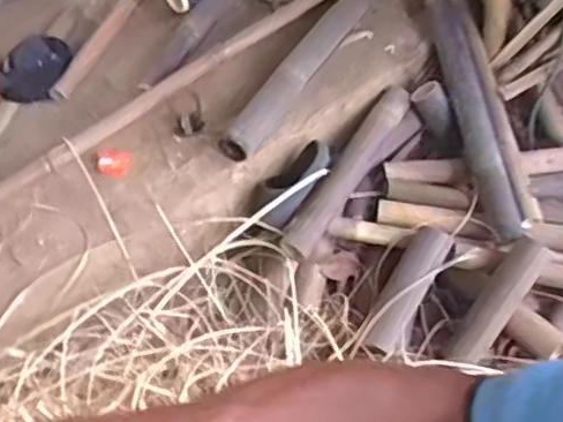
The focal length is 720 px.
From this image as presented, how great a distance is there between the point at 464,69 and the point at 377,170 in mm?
321

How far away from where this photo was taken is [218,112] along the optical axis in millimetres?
1645

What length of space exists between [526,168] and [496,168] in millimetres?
132

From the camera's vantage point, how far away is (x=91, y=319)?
1.503 m

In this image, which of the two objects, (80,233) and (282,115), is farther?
(282,115)

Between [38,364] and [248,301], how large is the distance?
44.2 cm

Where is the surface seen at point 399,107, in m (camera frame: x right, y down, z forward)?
(0.290, -0.254, 1.752)

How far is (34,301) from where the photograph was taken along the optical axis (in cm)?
144.6

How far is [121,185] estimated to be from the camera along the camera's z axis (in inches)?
60.00

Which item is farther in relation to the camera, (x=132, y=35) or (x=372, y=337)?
(x=132, y=35)

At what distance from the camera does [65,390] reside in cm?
140.2

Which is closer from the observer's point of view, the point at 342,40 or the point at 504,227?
the point at 504,227

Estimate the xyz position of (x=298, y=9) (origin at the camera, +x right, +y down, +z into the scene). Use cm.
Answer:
(4.3, -51.9, 184.7)

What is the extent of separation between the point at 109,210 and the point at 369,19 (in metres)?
0.851

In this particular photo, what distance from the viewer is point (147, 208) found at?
1.521 metres

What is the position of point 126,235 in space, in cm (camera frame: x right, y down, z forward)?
(-32.0, 5.1, 149.5)

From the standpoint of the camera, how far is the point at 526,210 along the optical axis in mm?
1631

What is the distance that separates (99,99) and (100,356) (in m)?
0.587

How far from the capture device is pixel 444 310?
1.560 m

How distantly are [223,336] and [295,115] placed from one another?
1.818 feet

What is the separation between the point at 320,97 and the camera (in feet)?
5.680
